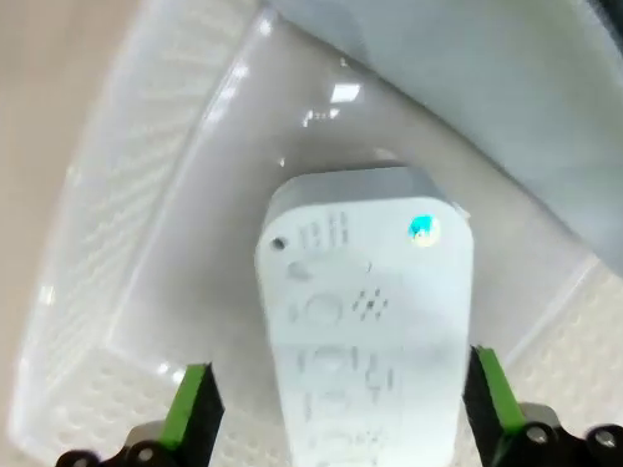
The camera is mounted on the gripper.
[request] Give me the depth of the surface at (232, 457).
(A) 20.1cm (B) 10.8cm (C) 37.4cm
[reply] A
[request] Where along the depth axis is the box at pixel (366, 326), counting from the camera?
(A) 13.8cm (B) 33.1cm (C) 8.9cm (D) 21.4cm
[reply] A
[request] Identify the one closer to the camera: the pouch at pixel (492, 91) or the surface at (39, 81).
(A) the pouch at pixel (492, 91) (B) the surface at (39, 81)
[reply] A
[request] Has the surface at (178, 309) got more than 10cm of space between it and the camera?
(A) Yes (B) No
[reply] A
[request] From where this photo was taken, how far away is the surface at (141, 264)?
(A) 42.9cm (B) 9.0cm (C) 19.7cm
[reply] C
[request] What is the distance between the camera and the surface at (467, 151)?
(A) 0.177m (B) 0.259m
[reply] A
